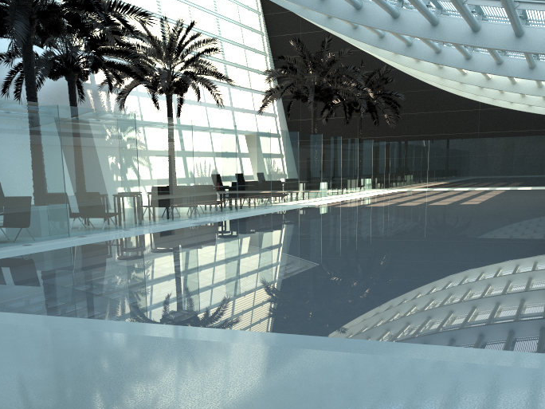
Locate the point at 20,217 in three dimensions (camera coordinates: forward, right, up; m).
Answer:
(13.37, -4.83, -0.23)

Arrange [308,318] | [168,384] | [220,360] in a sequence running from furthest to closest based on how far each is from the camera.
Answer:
[308,318]
[220,360]
[168,384]

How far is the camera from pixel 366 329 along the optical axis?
18.9ft

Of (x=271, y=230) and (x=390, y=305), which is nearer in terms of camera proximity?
(x=390, y=305)

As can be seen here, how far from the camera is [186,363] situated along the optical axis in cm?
460

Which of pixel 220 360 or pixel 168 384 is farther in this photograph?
pixel 220 360

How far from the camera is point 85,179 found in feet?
50.3

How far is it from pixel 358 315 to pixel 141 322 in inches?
78.1

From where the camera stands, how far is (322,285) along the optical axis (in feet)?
26.5

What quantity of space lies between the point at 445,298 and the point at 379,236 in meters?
6.80

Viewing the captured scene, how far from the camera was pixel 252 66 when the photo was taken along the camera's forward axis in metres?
42.6

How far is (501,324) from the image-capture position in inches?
231

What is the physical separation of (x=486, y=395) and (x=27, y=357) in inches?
123

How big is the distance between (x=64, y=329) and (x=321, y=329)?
7.16ft

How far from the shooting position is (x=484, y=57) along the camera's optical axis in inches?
914

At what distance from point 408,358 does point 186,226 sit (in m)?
13.4

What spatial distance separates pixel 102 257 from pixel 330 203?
17042 mm

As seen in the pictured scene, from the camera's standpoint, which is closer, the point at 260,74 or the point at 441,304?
the point at 441,304

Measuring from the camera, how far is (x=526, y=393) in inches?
153

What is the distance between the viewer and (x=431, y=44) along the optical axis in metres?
22.2

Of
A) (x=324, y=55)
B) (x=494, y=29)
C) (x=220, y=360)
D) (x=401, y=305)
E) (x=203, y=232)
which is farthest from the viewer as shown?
(x=324, y=55)

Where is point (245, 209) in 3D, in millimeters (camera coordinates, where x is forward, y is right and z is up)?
(23155, -873, -171)

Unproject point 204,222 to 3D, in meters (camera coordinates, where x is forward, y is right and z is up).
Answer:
(18.60, -1.80, -0.48)
